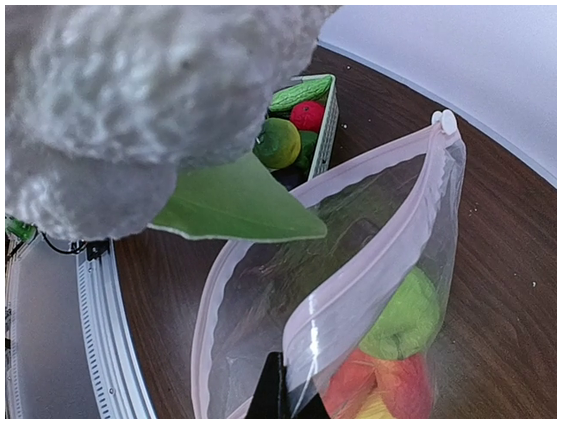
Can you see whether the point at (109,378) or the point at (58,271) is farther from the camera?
the point at (58,271)

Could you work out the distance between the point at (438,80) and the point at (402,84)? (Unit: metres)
roughly 0.081 m

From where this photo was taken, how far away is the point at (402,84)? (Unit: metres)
roughly 0.539 m

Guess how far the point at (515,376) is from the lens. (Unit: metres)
roughly 0.230 m

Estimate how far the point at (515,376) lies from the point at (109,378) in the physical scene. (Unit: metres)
roughly 0.601 m

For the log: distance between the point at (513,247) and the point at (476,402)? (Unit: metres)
roughly 0.206 m

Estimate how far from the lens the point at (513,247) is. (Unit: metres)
roughly 0.310 m

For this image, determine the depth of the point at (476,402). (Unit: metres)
roughly 0.234 m

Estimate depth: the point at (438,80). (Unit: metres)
roughly 0.482 m

